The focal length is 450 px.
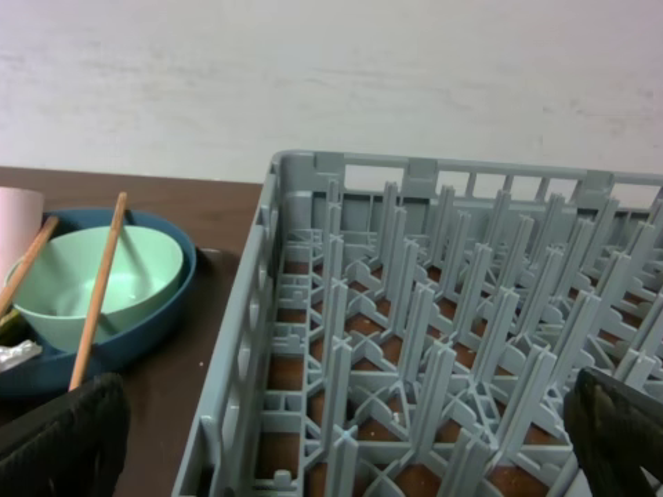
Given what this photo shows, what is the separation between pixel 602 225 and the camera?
437 millimetres

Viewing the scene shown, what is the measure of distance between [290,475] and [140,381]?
12.7 centimetres

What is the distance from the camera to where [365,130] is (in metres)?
0.580

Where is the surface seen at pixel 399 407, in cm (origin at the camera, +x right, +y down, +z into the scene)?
(4.5, 10.4, 29.1)

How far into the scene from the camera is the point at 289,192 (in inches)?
17.65

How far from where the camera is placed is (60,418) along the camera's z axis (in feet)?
0.244

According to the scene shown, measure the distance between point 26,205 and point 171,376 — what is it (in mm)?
165

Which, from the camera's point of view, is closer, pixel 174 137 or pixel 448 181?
pixel 448 181

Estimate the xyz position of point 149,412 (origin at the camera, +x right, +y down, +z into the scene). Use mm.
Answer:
(-117, 105, 289)

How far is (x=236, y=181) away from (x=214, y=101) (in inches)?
4.26

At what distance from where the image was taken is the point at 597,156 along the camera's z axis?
1.958ft

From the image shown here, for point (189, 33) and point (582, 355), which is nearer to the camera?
point (582, 355)

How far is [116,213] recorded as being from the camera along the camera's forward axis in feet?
1.249

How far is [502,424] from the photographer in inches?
10.57

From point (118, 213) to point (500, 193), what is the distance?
349 millimetres

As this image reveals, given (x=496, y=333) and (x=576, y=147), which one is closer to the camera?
(x=496, y=333)

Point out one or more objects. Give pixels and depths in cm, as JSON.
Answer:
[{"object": "rack", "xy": [456, 318], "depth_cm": 35.9}, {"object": "chopsticks", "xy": [95, 298], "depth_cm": 28.9}]

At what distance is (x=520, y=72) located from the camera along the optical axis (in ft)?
1.787
